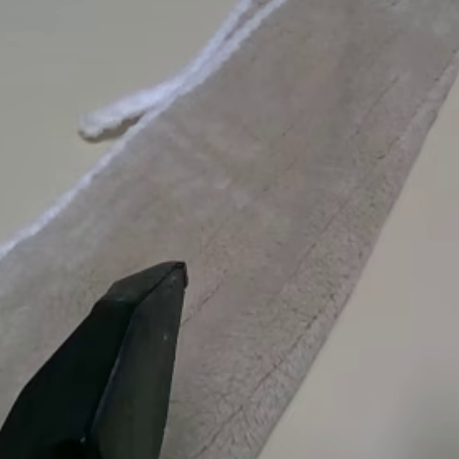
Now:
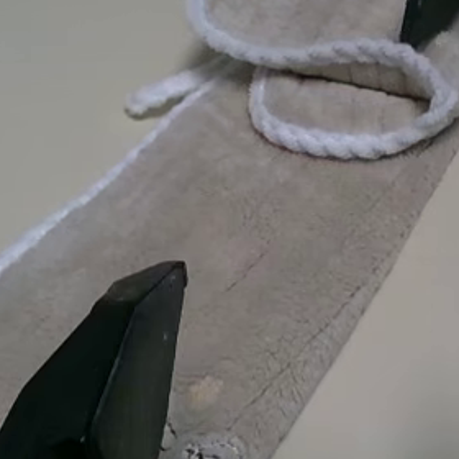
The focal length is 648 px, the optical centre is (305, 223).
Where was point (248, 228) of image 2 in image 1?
[202, 257]
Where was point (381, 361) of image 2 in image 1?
[340, 400]
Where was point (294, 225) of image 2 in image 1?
[251, 252]
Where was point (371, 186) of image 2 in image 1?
[333, 207]
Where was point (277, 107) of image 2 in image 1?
[236, 126]
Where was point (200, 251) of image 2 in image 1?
hidden
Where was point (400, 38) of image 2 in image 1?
moved
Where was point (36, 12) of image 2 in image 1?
out of view
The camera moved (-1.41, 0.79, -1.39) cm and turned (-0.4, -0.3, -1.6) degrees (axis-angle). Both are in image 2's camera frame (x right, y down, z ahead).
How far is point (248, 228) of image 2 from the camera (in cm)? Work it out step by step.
In image 1: (202, 257)
Lens distortion: small
Corrected for the turn = (202, 257) rotated by (0.4, 0.3, 1.6) degrees = (205, 250)
Shift in x = 205 - 248 = -43 px
Pixels from centre = 205 - 305 = -100 px
Depth = (focal length × move right - pixels from centre × move ahead) / shift = (648 × (-1.41) - (-100) × (-1.39)) / (-43) = (-913.68 - 139) / (-43) = -1052.68 / (-43) = 24.5 cm
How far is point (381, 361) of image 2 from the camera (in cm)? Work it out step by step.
In image 1: (340, 400)
Lens distortion: small
Corrected for the turn = (340, 400) rotated by (0.4, 0.3, 1.6) degrees = (338, 396)
Shift in x = 338 - 381 = -43 px
Pixels from centre = 338 - 305 = 33 px
Depth = (focal length × move right - pixels from centre × move ahead) / shift = (648 × (-1.41) - 33 × (-1.39)) / (-43) = (-913.68 - (-45.87)) / (-43) = -867.81 / (-43) = 20.2 cm
